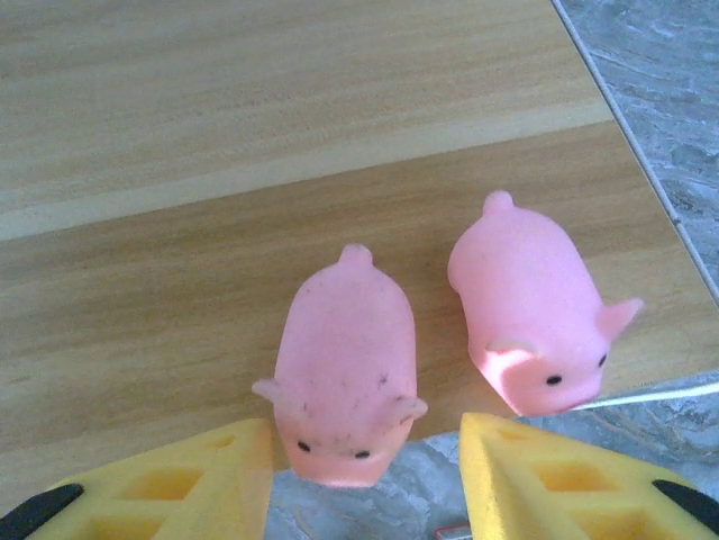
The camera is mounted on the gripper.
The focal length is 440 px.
What's the camera depth reading for the pink pig seen at x=543, y=329? Use a full sentence. -> The z-distance from the camera to the pink pig seen at x=543, y=329 is 3.4 inches.
the pink pig seen at x=543, y=329, width
Use a full sentence. -> Side to side, the width of the pink pig seen at x=543, y=329 is about 1.6 inches.
